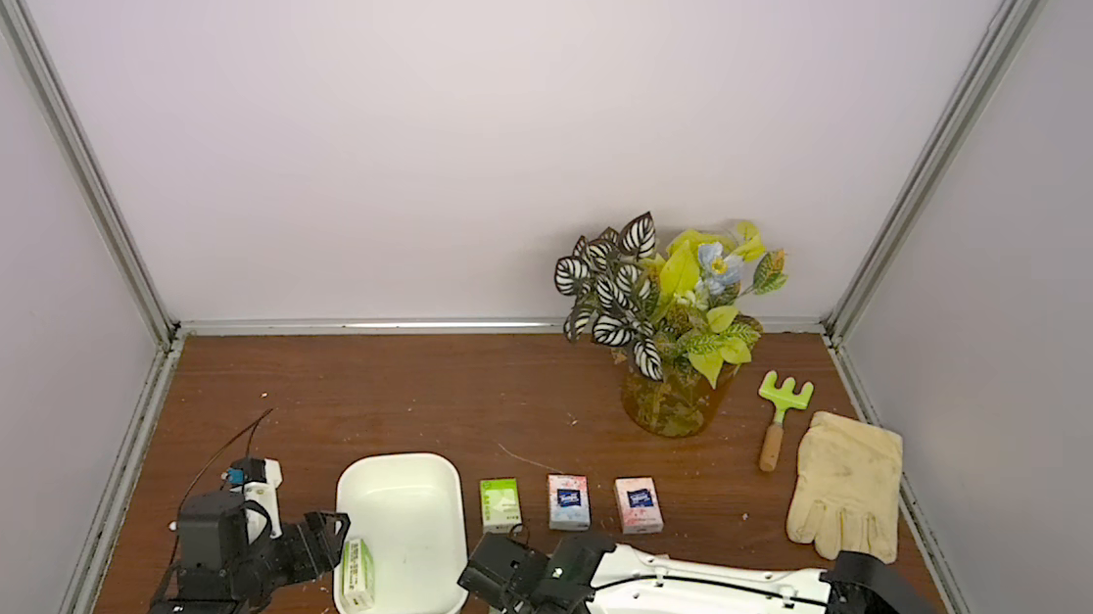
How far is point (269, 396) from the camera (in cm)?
115.9
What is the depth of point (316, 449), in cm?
110.5
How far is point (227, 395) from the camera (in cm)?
115.9
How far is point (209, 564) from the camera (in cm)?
65.6
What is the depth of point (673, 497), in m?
1.013
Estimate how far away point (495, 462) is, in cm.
105.5
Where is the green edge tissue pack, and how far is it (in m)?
(357, 574), 0.891 m
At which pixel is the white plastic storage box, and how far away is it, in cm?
(403, 561), 95.5 cm
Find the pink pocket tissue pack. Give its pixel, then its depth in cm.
(638, 497), 98.4 cm
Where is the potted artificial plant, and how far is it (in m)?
(677, 322), 0.930 m
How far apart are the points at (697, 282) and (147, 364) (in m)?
0.932
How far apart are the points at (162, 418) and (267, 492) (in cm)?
43.4
